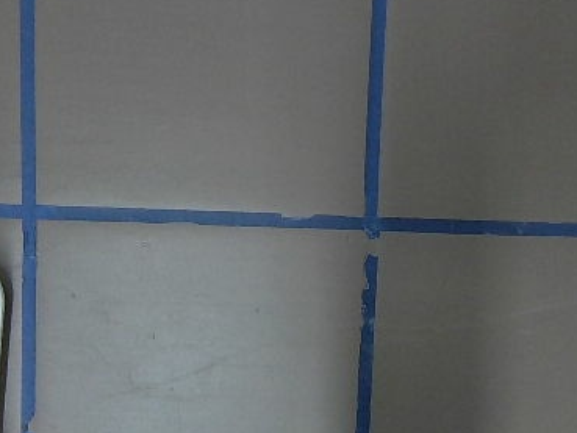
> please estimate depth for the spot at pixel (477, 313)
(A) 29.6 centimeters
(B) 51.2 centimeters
(B)
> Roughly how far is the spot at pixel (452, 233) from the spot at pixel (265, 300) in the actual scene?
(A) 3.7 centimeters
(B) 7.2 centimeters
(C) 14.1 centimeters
(C)
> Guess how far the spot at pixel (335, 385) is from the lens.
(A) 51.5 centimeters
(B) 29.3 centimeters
(A)
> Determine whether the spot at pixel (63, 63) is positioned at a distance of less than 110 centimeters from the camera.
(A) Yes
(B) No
(A)
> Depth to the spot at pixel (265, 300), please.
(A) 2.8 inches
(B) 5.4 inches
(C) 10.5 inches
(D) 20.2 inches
(D)
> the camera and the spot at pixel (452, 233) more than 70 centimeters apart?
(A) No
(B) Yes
(A)
